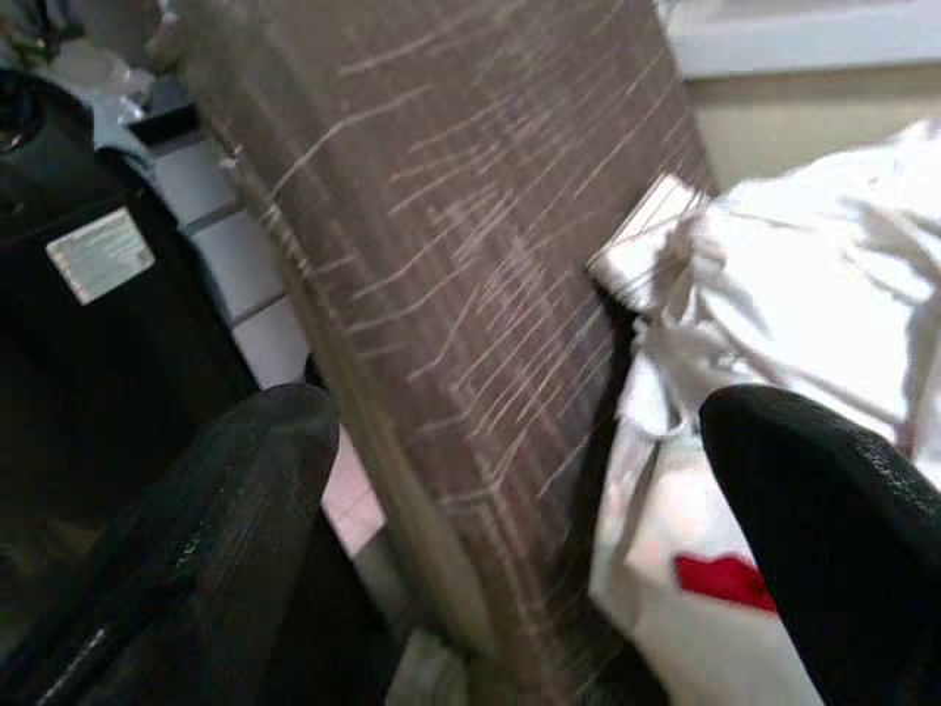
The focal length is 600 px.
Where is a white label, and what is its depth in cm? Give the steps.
Position in the image: (100, 252)
Edge pixels: (62, 277), (140, 233)
Apparent span = √((140 − 62)² + (277 − 233)²) = 90 px
Real span ≈ 6.3 cm
Depth = focal length × real span / apparent span = 600 × 6.3 / 90 = 42.0 cm
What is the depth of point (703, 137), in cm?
50.2
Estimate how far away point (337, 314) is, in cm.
28.7
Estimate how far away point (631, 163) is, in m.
0.431
